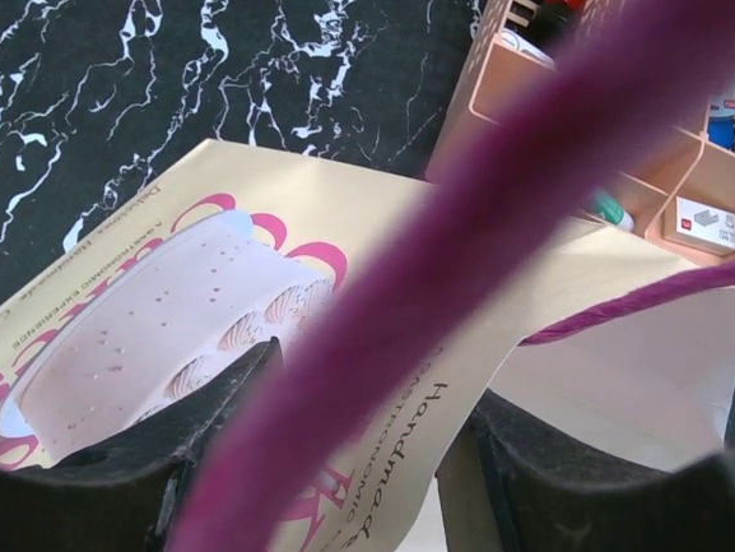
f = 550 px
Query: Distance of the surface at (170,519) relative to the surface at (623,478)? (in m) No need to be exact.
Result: 0.06
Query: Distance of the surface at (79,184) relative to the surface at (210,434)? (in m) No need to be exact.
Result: 0.34
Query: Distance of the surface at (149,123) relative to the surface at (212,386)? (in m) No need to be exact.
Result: 0.33
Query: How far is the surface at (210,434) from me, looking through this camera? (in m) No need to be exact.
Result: 0.09
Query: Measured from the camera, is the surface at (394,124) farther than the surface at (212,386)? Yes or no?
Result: yes
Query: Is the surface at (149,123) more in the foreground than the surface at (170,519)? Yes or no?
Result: no
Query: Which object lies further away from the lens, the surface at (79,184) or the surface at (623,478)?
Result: surface at (79,184)
